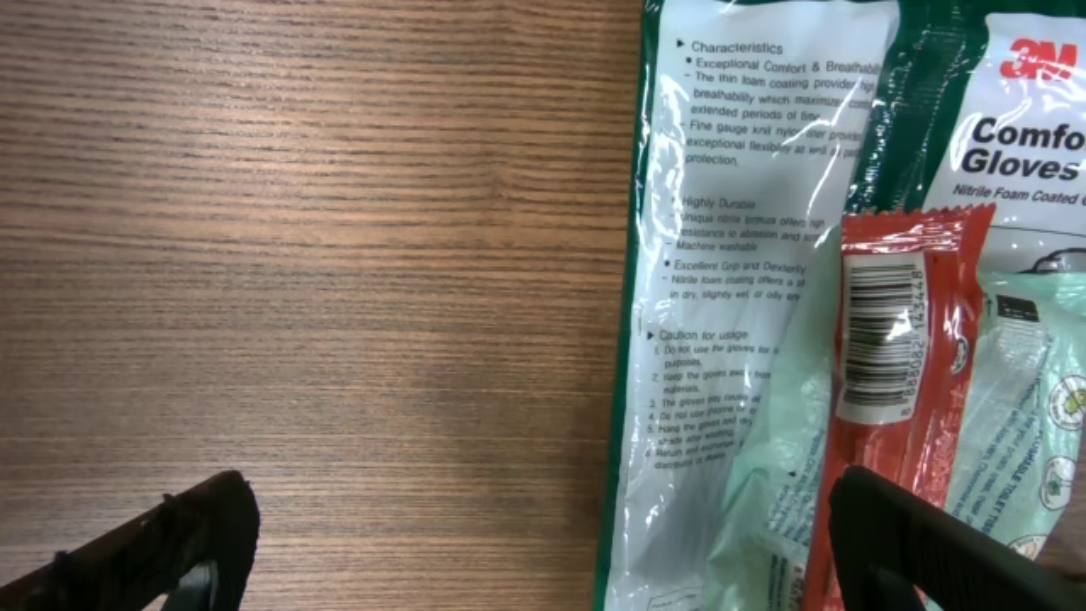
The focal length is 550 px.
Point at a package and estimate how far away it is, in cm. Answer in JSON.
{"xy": [759, 77], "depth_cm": 12.4}
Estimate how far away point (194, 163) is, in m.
0.137
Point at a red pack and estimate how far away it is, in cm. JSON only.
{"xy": [910, 253], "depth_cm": 9.9}
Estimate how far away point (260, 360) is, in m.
0.150
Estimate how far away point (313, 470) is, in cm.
16.0
